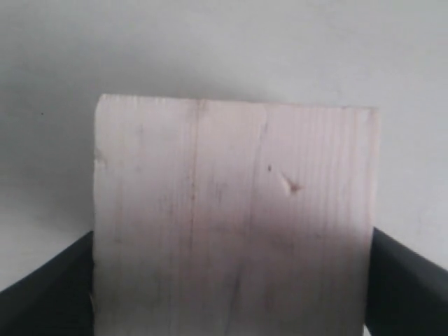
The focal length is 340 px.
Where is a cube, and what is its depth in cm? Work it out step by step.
Pixel: (234, 218)
Opposite edges: (95, 215), (372, 218)
Span in the image = sqrt((372 - 95)^2 + (218 - 215)^2) = 277 px
Actual span ≈ 7.6 cm
Depth = focal length * actual span / span in the image = 340 * 7.6 / 277 = 9.3 cm
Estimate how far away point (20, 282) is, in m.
0.087
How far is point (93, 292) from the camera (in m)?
0.099
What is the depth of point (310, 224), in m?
0.095
